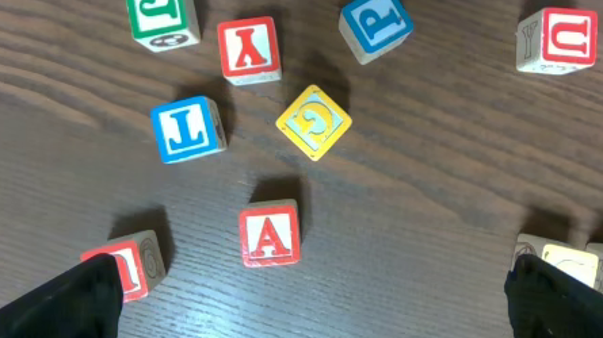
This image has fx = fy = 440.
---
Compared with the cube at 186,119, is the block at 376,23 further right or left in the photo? right
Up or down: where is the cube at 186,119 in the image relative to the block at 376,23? down
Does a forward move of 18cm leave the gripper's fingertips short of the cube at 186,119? no
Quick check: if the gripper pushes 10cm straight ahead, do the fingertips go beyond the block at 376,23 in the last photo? no
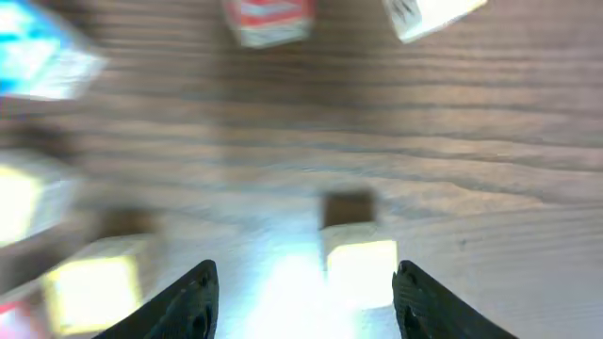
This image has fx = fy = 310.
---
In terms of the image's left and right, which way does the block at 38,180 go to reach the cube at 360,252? right
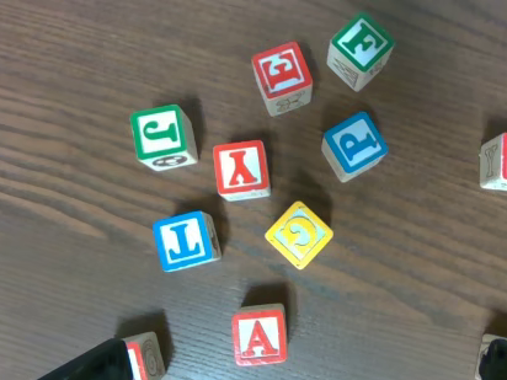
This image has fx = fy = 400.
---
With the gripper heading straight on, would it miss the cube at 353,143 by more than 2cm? yes
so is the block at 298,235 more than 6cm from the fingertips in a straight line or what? yes
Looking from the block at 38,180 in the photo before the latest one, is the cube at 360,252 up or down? down
